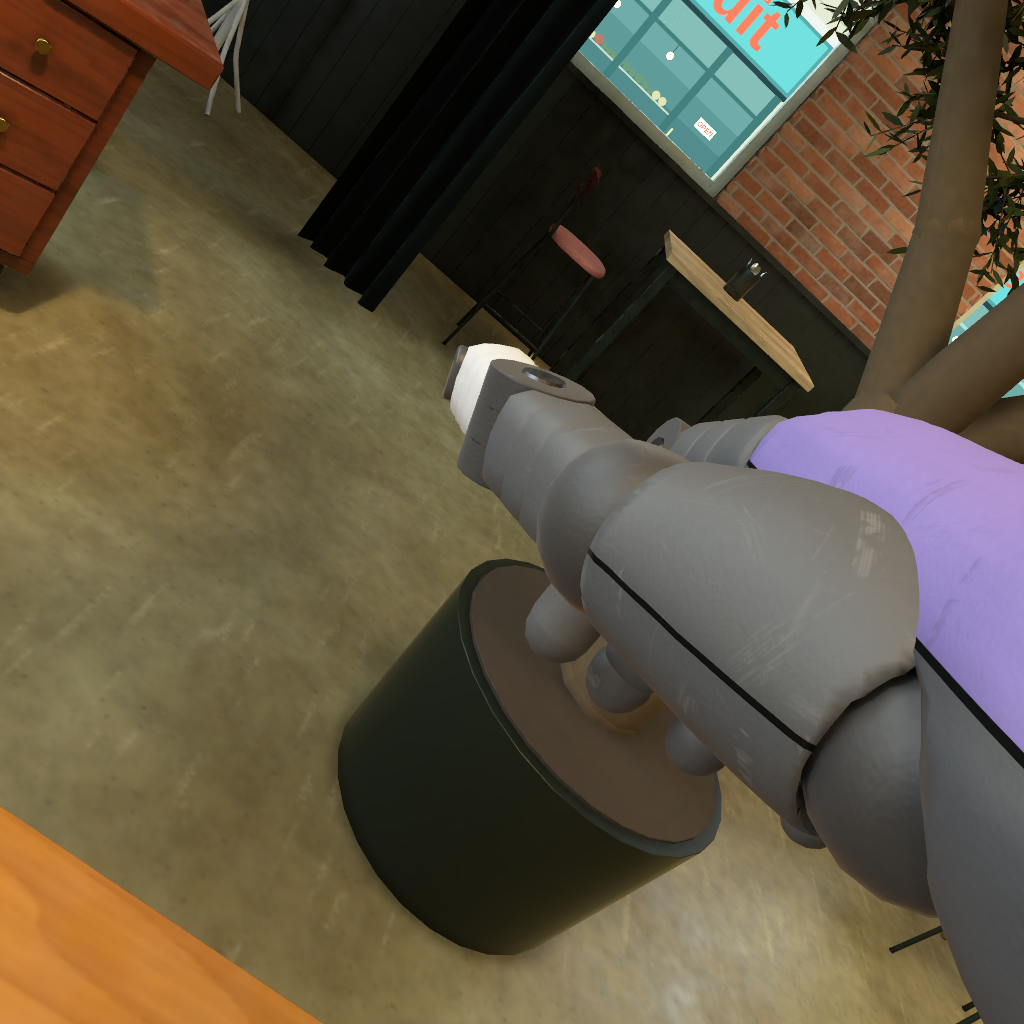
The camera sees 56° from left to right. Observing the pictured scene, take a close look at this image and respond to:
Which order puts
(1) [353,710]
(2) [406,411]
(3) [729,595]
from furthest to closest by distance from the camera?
(2) [406,411] > (1) [353,710] > (3) [729,595]

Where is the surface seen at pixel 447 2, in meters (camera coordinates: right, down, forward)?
(-0.328, -2.594, 4.867)

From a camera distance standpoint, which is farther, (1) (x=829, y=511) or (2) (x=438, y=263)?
(2) (x=438, y=263)

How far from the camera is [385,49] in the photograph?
4.996 metres

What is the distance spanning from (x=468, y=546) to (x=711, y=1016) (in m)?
1.625

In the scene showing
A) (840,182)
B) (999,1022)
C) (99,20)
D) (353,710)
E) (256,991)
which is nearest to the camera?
(999,1022)

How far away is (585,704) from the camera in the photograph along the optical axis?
2.052 meters

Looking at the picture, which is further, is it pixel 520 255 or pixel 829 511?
pixel 520 255

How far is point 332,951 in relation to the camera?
183.9 centimetres

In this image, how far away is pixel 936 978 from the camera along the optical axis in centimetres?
351.2

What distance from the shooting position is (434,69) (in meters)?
3.930

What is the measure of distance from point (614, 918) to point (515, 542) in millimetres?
1513

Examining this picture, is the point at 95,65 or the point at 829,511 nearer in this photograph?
the point at 829,511

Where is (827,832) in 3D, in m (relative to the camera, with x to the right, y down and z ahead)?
(0.027, 0.027, 0.081)

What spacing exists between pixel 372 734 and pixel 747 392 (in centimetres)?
396.6

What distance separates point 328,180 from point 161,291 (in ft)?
7.610

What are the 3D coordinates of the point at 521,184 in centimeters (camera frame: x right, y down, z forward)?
(5.2, -177.8, 519.0)

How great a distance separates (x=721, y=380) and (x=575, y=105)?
1.699 m

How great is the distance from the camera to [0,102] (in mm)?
2090

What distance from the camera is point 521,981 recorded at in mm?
2116

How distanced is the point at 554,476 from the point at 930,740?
0.059 m

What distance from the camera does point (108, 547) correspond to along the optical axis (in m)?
2.177

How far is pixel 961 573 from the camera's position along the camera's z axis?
0.079 metres
